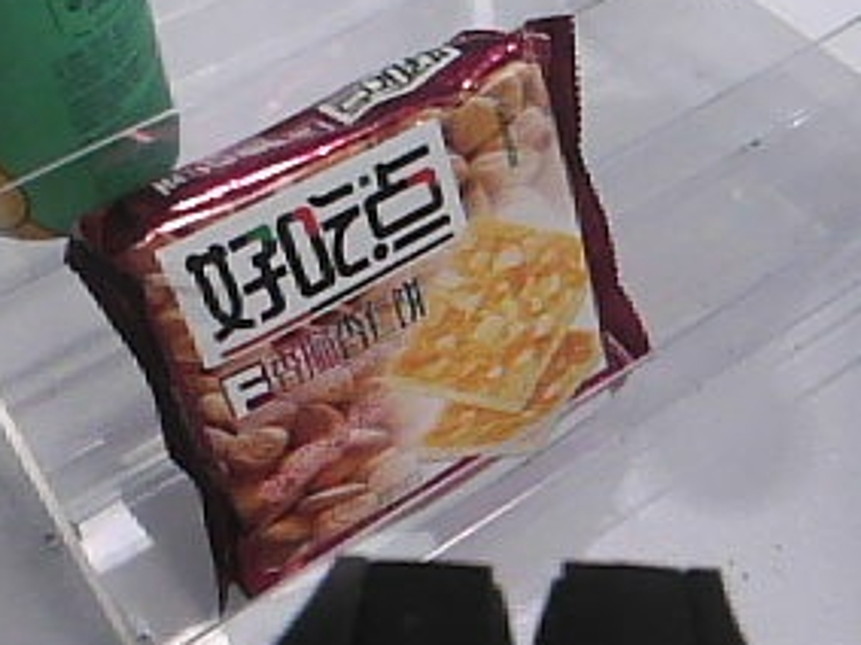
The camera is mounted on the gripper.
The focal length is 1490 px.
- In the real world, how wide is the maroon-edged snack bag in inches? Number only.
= 5.3
